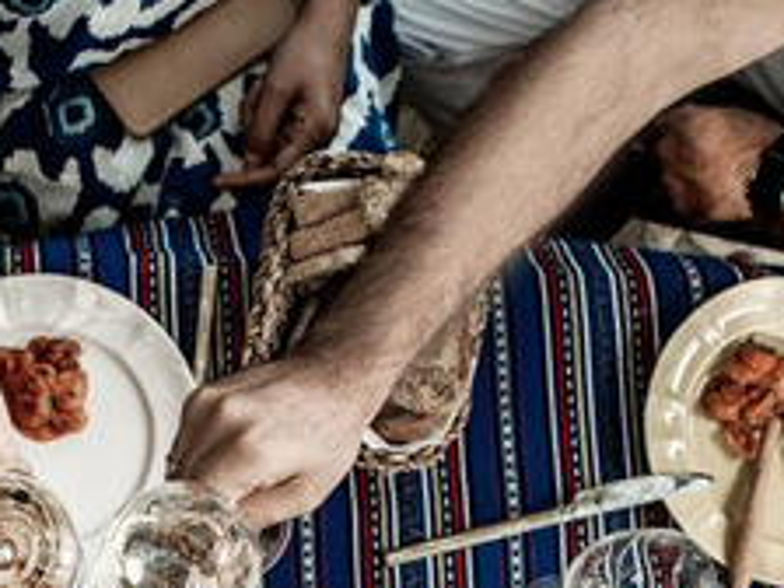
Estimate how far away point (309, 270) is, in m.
1.678
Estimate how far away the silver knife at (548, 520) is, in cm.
180.2
